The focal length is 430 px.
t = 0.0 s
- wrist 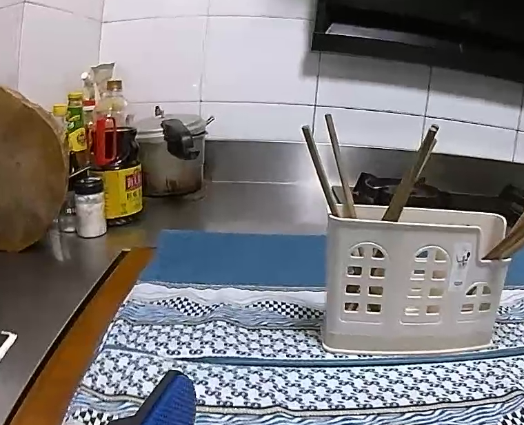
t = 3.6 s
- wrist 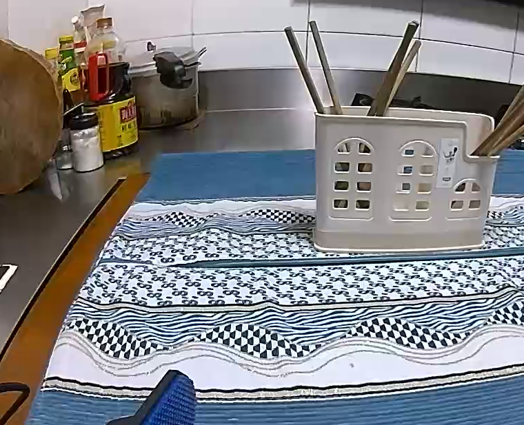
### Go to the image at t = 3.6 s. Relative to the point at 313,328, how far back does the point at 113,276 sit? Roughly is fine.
77 mm

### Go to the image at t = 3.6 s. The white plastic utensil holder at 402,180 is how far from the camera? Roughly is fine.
400 mm

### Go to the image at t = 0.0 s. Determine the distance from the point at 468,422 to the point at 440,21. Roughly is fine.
1057 mm

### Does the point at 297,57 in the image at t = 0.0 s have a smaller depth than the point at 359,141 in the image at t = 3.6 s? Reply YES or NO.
NO

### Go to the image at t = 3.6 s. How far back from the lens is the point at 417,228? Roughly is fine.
420 mm

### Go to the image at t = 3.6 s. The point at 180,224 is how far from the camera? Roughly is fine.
524 mm

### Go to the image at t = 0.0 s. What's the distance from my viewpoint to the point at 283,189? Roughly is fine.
1158 mm

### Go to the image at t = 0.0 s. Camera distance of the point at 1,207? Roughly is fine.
688 mm

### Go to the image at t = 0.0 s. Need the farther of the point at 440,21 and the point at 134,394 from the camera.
the point at 440,21

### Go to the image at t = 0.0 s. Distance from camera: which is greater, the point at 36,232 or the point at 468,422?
the point at 36,232

